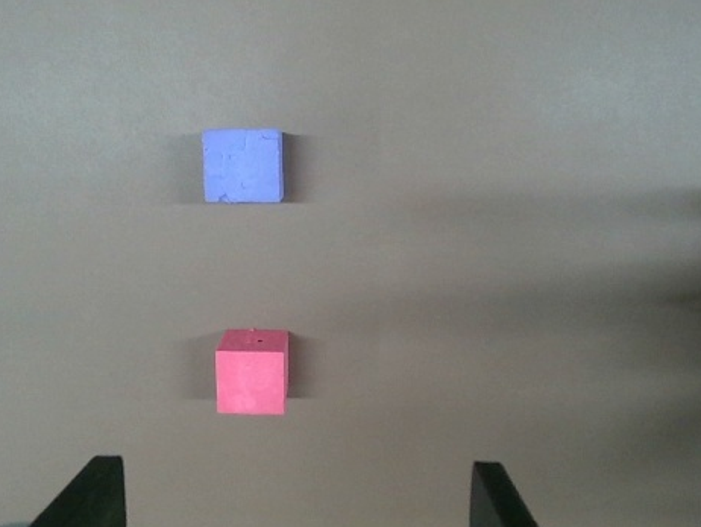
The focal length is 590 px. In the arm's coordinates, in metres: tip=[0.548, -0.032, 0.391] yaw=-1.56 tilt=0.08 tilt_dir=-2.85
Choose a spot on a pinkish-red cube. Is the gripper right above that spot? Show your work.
Pinkish-red cube: pixel (252, 374)
Where the gripper would land: (314, 267)
Offset right in the image ≈ -0.056 m
Offset up in the image ≈ -0.084 m
Image right, in the arm's axes = (cos(yaw), sin(yaw)) = (cos(-1.56), sin(-1.56)) = (0.011, -1.000)
Image up, in the arm's axes = (-sin(yaw), cos(yaw)) = (1.000, 0.011)
Move = offset right × image right + offset up × image up = -0.056 × (0.011, -1.000) + (-0.084) × (1.000, 0.011) = (-0.085, 0.055) m
Goal = tip + move = (0.548, -0.032) + (-0.085, 0.055) = (0.463, 0.023) m
Length of the move = √((-0.085)² + 0.055²) = 0.101 m
Lined up (within 0.02 m)? 0.101 ≥ 0.02, so no
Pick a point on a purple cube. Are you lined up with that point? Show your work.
Purple cube: pixel (243, 167)
Where the gripper would land: (314, 267)
Offset right in the image ≈ -0.054 m
Offset up in the image ≈ 0.094 m
Image right, in the arm's axes = (cos(yaw), sin(yaw)) = (cos(-1.56), sin(-1.56)) = (0.011, -1.000)
Image up, in the arm's axes = (-sin(yaw), cos(yaw)) = (1.000, 0.011)
Move = offset right × image right + offset up × image up = -0.054 × (0.011, -1.000) + 0.094 × (1.000, 0.011) = (0.093, 0.055) m
Goal = tip + move = (0.548, -0.032) + (0.093, 0.055) = (0.641, 0.023) m
Length of the move = √(0.093² + 0.055²) = 0.108 m
Lined up (within 0.02 m)? 0.108 ≥ 0.02, so no
